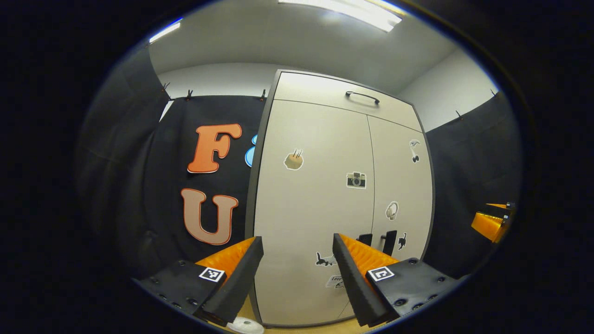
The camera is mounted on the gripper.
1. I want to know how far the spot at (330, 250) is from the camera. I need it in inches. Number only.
10.1
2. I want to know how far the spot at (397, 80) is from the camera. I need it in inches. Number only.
58.5
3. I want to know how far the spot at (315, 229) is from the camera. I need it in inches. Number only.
10.5
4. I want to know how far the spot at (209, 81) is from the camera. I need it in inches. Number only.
45.1
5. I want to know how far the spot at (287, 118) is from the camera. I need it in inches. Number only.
12.8
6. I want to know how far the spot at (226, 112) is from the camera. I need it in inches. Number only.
29.5
